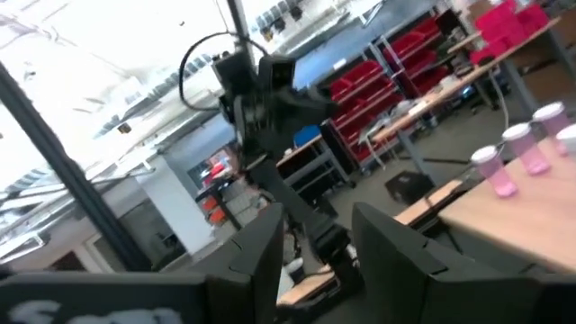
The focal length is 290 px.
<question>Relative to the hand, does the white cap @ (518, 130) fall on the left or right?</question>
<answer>The white cap @ (518, 130)? right.</answer>
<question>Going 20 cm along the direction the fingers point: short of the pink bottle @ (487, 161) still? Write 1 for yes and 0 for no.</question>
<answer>1</answer>
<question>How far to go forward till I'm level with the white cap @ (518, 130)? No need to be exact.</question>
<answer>It's 25 cm.</answer>
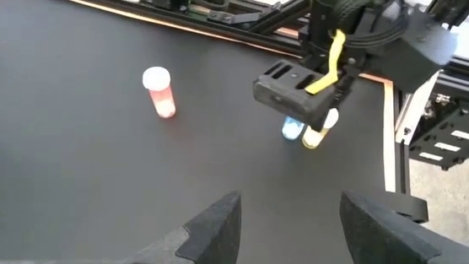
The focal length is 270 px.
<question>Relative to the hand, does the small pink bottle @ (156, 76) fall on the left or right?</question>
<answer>The small pink bottle @ (156, 76)? left.</answer>
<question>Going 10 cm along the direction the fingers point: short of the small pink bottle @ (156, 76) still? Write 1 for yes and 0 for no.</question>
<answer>1</answer>
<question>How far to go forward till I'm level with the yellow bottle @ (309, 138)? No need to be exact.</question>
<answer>It's 22 cm.</answer>
